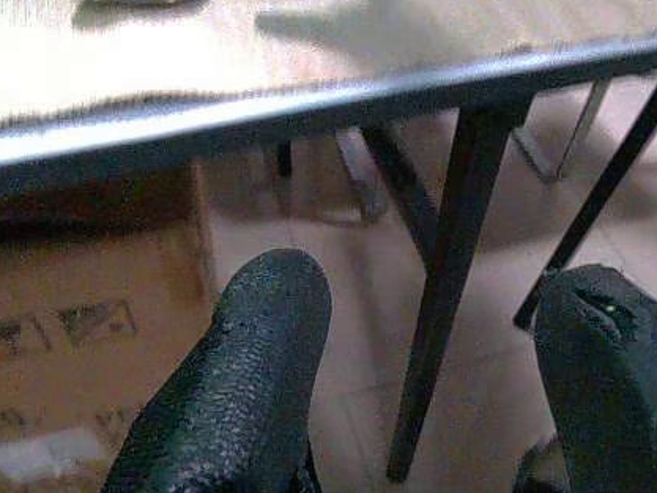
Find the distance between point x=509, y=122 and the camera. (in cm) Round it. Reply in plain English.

Around 35 centimeters.

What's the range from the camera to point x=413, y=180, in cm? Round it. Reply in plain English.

Roughly 54 centimeters from the viewpoint.

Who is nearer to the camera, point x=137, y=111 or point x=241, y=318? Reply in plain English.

It looks like point x=241, y=318 is nearer.

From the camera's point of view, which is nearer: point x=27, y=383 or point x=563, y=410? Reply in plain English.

Point x=563, y=410.

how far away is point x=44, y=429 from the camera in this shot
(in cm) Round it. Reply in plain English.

62 centimeters, roughly.

